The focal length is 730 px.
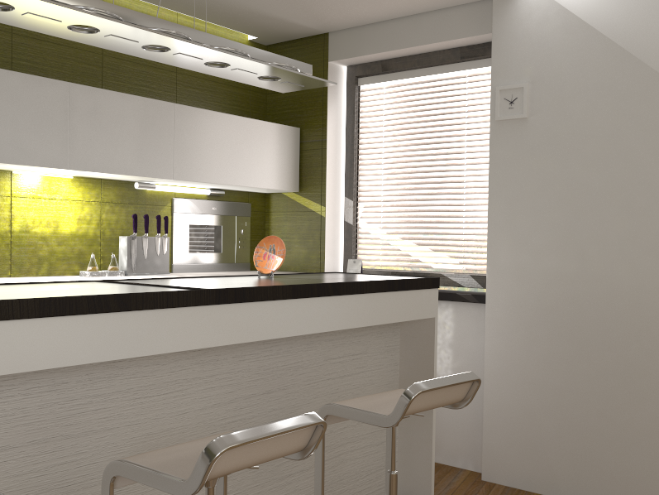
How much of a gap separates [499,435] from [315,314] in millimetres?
1623

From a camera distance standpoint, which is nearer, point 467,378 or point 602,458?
point 467,378

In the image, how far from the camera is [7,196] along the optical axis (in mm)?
3797

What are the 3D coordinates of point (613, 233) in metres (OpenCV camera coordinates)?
(1.39, -0.07, 3.55)

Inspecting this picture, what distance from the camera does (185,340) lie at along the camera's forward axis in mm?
2381

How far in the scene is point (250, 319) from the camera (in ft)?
8.54

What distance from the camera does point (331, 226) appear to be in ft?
16.1

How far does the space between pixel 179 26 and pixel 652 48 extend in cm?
220

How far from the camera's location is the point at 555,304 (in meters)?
3.73

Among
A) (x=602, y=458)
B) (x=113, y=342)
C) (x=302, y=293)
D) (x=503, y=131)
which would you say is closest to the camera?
(x=113, y=342)

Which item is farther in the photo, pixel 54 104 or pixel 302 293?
pixel 54 104

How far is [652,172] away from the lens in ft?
11.3

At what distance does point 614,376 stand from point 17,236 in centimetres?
310

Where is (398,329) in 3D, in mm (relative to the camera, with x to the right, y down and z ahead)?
(351, 412, 3689)

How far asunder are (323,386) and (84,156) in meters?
1.70

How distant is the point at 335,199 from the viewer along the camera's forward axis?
4942 mm

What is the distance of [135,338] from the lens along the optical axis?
2.23 metres

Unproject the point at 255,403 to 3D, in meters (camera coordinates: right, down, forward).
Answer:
(-0.30, 0.62, 2.92)

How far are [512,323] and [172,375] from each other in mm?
2000

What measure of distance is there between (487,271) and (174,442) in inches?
80.8

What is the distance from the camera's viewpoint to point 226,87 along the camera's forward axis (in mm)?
4918

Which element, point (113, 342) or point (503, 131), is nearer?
point (113, 342)

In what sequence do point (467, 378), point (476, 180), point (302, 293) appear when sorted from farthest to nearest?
point (476, 180), point (302, 293), point (467, 378)
